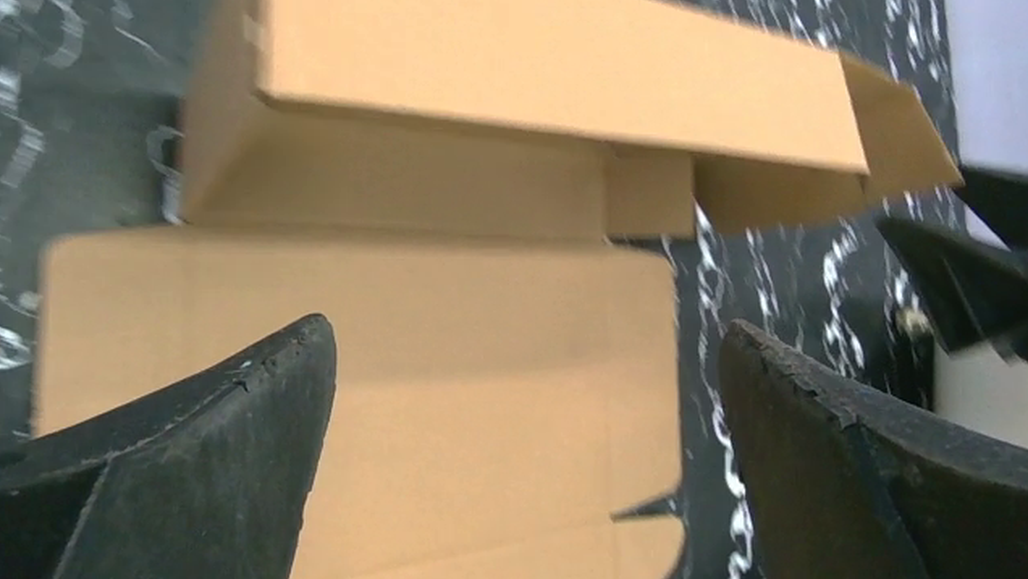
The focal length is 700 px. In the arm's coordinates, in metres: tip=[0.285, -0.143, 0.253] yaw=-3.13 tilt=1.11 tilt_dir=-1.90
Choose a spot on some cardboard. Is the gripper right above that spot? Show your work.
Cardboard: at (464, 112)
Spot straight below the gripper: (259, 327)
Offset right in the picture ≈ 0.013 m
Offset up in the picture ≈ 0.062 m
Picture right, in the arm's axes = (cos(yaw), sin(yaw)) = (cos(-3.13), sin(-3.13)) = (-1.000, -0.012)
Picture up, in the arm's axes = (-sin(yaw), cos(yaw)) = (0.012, -1.000)
Move = offset right * picture right + offset up * picture up = 0.013 * (-1.000, -0.012) + 0.062 * (0.012, -1.000) = (-0.012, -0.062) m
New position = tip + move = (0.285, -0.143) + (-0.012, -0.062) = (0.273, -0.205) m
Length of the move = sqrt((-0.012)^2 + (-0.062)^2) = 0.063 m
Lined up (within 0.02 m)? 0.063 >= 0.02, so no
